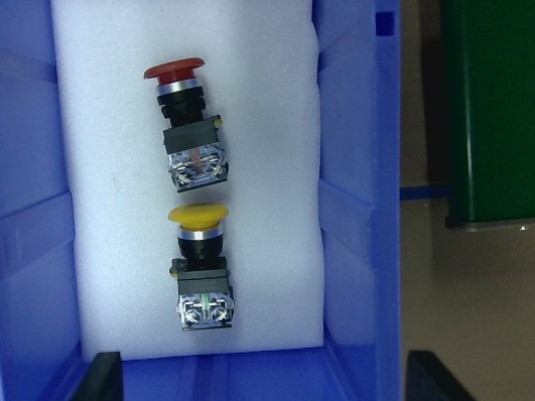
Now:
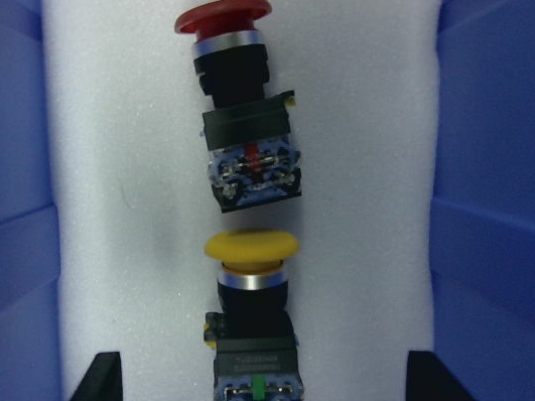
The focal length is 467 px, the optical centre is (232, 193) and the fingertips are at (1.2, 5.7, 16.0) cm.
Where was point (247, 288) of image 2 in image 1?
[196, 239]
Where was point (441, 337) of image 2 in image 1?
[326, 270]
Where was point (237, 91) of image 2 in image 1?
[185, 115]
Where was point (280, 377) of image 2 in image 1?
[218, 294]
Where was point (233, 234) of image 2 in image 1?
[187, 206]
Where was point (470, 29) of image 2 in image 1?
[335, 70]
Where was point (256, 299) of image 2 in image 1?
[202, 246]
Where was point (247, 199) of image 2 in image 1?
[193, 184]
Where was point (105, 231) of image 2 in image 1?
[104, 207]
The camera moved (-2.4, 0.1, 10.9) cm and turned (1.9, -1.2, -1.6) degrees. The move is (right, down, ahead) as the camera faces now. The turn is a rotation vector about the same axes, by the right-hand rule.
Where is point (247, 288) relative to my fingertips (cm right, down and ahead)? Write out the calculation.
Match in image 1: (196, 239)
Lens distortion: small
Corrected for the turn = (196, 239) rotated by (-1.9, 1.2, 1.6) degrees = (204, 254)
Disparity in x = 204 - 247 = -43 px
Pixels from centre = 204 - 232 = -28 px
Depth = (focal length * move right - pixels from centre * move ahead) / disparity = (467 * (-2.4) - (-28) * 10.9) / (-43) = (-1120.8 - (-305.2)) / (-43) = -815.6 / (-43) = 19.0 cm
Right of the camera = (x - centre x) * depth / focal length = (247 - 232) * 19.0 / 467 = 0.6 cm
Down from the camera = (y - centre y) * depth / focal length = (288 - 193) * 19.0 / 467 = 3.9 cm
Offset = (right, down, depth) - fingertips = (0.6, 3.9, 19.0) - (1.2, 5.7, 16.0) = (-0.6, -1.8, 3.0) cm
Between the fingers? no
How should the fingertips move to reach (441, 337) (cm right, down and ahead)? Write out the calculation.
Match in image 1: (326, 270)
Lens distortion: small
Corrected for the turn = (326, 270) rotated by (-1.9, 1.2, 1.6) degrees = (334, 289)
Disparity in x = 334 - 441 = -107 px
Pixels from centre = 334 - 232 = 102 px
Depth = (focal length * move right - pixels from centre * move ahead) / disparity = (467 * (-2.4) - 102 * 10.9) / (-107) = (-1120.8 - 1111.8) / (-107) = -2232.6 / (-107) = 20.9 cm
Right of the camera = (x - centre x) * depth / focal length = (441 - 232) * 20.9 / 467 = 9.4 cm
Down from the camera = (y - centre y) * depth / focal length = (337 - 193) * 20.9 / 467 = 6.4 cm
Offset = (right, down, depth) - fingertips = (9.4, 6.4, 20.9) - (1.2, 5.7, 16.0) = (8.2, 0.7, 4.9) cm
Between the fingers? no
